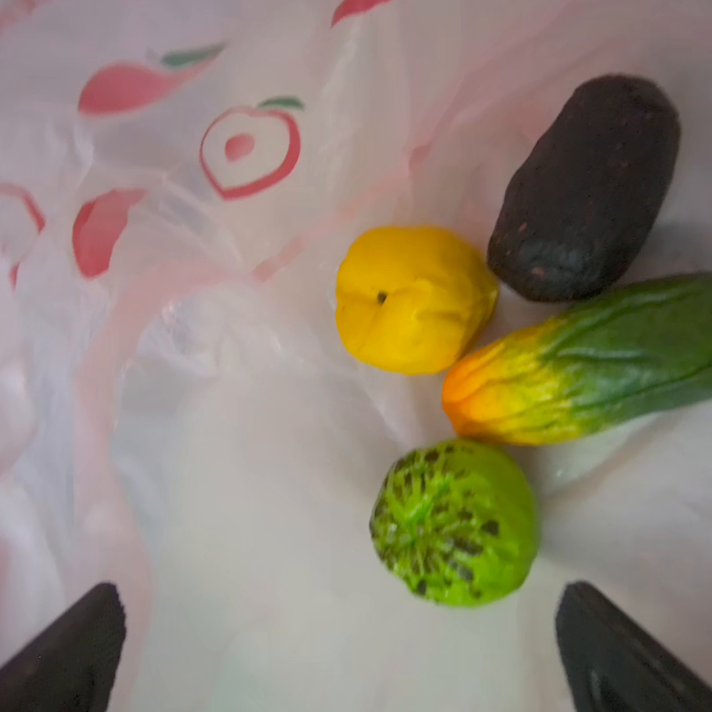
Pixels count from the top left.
**Does the lemon seen at (416, 286) have a width larger than 4.7 centimetres? (Y/N)**
Y

**Any idea how wide the dark bumpy fruit seen at (588, 187) is (cm)?**
Roughly 5.3 centimetres

**Is the lemon seen at (416, 286) or is the long green fruit seen at (664, 344) the farther one from the camera?**
The lemon

**distance from camera to the dark bumpy fruit seen at (588, 187) (cm)?**
Roughly 16.4 centimetres

